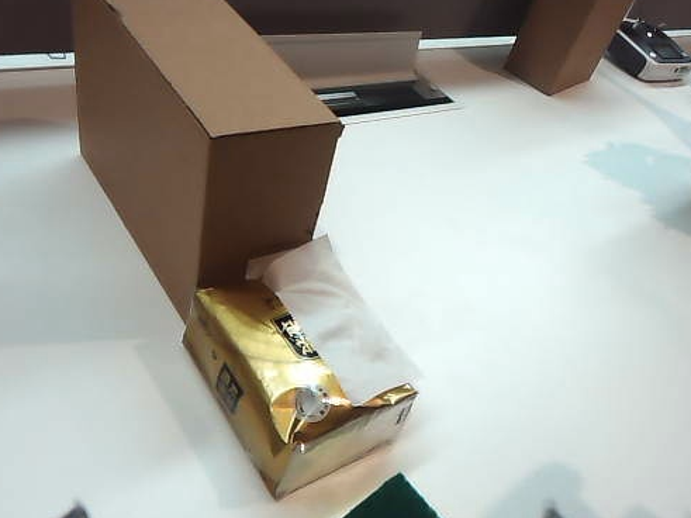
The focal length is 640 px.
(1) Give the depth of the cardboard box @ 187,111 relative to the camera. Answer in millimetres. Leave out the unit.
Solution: 377
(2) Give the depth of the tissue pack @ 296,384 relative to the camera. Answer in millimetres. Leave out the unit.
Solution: 384
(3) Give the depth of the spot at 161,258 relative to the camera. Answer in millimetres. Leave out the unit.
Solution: 485
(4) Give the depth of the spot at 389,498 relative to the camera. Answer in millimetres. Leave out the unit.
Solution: 379
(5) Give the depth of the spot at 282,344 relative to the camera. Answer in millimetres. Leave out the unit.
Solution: 402
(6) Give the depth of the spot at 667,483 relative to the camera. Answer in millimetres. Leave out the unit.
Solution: 481
